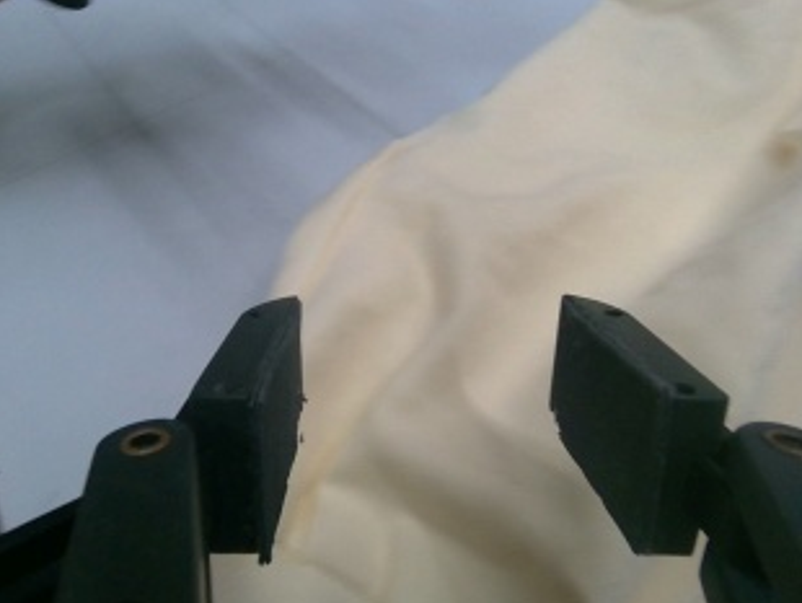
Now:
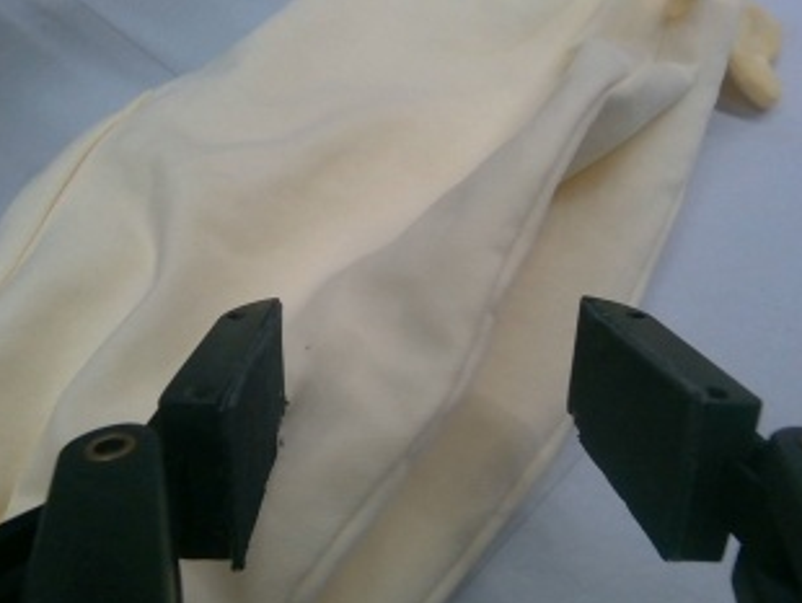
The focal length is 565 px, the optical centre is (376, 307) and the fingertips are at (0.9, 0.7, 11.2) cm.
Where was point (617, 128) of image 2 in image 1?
out of view
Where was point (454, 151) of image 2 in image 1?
[673, 218]
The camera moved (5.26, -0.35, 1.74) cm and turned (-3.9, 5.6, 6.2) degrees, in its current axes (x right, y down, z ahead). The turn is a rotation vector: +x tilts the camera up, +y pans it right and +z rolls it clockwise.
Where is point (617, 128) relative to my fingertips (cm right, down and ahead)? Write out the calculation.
In image 1: out of view, so can't triangulate
Depth by eye ≈ 17.1 cm
Right of the camera = (x − centre x) × depth / focal length = (617 − 376) × 17.1 / 565 = 7.3 cm
Down from the camera = (y − centre y) × depth / focal length = (128 − 307) × 17.1 / 565 = -5.4 cm
From the fingertips = (right, down, depth) − fingertips = (7.3, -5.4, 17.1) − (0.9, 0.7, 11.2) = (6.4, -6.1, 5.9) cm
If I closed now, would that point be between the fingertips? no
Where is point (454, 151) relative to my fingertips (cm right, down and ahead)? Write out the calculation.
In image 1: (673, 218)
Lens distortion: small
Corrected for the turn = (673, 218) rotated by (3.9, -5.6, -6.2) degrees = (597, 155)
Parallax in x = 597 − 454 = 143 px
Pixels from centre = 597 − 376 = 221 px
Depth = (focal length × move right − pixels from centre × move ahead) / parallax = (565 × 5.26 − 221 × 1.74) / 143 = (2971.9 − 384.54) / 143 = 2587.36 / 143 = 18.1 cm
Right of the camera = (x − centre x) × depth / focal length = (454 − 376) × 18.1 / 565 = 2.5 cm
Down from the camera = (y − centre y) × depth / focal length = (151 − 307) × 18.1 / 565 = -5.0 cm
From the fingertips = (right, down, depth) − fingertips = (2.5, -5.0, 18.1) − (0.9, 0.7, 11.2) = (1.6, -5.7, 6.9) cm
If I closed now, would that point be between the fingertips? no
